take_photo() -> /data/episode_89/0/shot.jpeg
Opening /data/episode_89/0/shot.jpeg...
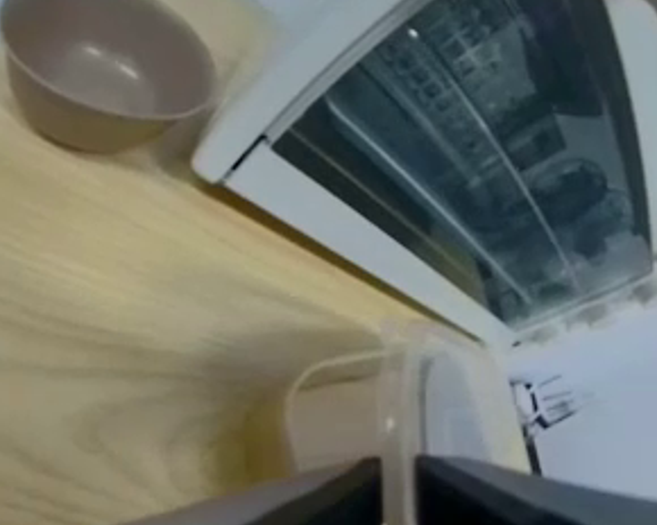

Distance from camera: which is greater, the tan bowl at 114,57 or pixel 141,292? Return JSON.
{"value": "tan bowl at 114,57"}
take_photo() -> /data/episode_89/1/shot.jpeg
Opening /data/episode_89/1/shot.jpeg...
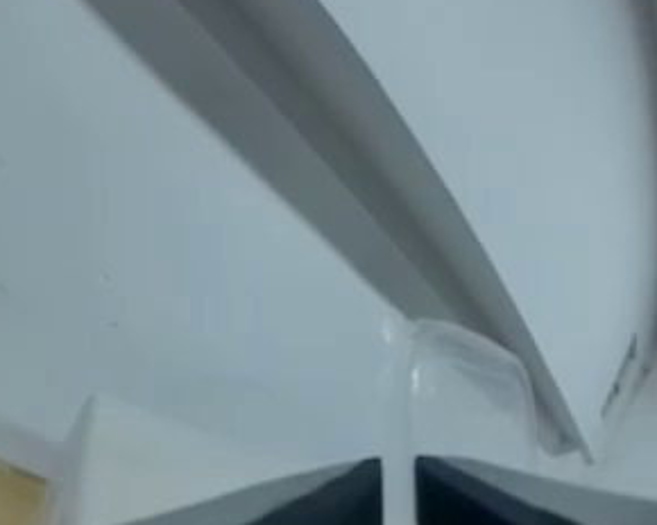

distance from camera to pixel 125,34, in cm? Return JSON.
{"value_cm": 44.1}
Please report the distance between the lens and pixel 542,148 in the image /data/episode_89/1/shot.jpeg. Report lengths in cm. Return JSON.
{"value_cm": 65.2}
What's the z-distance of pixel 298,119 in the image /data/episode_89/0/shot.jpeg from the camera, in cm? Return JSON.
{"value_cm": 17.8}
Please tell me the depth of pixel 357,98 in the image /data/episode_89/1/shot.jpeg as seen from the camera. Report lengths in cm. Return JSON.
{"value_cm": 51.1}
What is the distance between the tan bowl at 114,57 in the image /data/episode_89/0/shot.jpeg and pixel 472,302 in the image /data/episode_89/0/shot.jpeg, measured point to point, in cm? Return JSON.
{"value_cm": 36.1}
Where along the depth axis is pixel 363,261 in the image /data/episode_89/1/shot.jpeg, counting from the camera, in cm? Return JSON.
{"value_cm": 73.7}
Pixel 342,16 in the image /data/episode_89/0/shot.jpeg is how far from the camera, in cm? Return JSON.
{"value_cm": 13.9}
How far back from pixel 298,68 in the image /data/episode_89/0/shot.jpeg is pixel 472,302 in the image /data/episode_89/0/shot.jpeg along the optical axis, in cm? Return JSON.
{"value_cm": 16.3}
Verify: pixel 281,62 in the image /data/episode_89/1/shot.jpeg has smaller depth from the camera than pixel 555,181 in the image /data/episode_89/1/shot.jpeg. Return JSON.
{"value": true}
